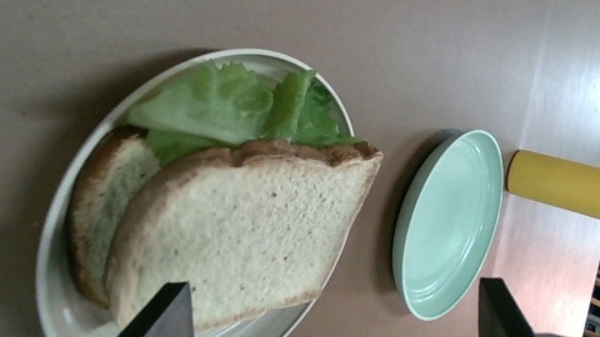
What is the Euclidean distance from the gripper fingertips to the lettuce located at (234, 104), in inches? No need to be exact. Around 5 in, I'd say.
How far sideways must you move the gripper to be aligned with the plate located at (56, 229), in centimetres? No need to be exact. 13 cm left, roughly.
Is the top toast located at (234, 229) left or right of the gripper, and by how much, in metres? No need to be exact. Should be 0.06 m left.
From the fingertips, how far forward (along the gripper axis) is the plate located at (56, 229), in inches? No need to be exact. 2 in or so.
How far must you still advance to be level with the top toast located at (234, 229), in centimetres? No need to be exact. It's 7 cm.
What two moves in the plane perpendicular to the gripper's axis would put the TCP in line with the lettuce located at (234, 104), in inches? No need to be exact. Move the gripper 2 in left and 2 in up.
